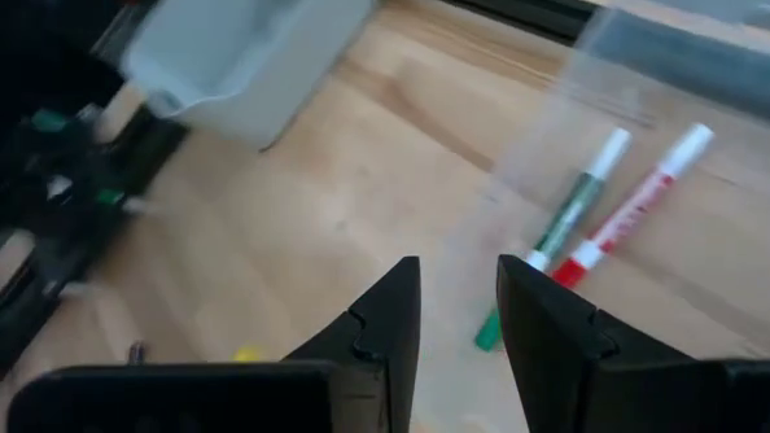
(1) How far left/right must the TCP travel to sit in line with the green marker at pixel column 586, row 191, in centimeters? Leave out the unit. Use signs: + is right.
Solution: 7.3
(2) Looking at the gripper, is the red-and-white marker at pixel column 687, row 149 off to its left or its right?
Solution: right
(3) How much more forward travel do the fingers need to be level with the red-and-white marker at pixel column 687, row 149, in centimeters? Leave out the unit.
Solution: 10.3
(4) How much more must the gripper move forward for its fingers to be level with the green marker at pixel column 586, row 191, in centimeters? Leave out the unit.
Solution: 10.7
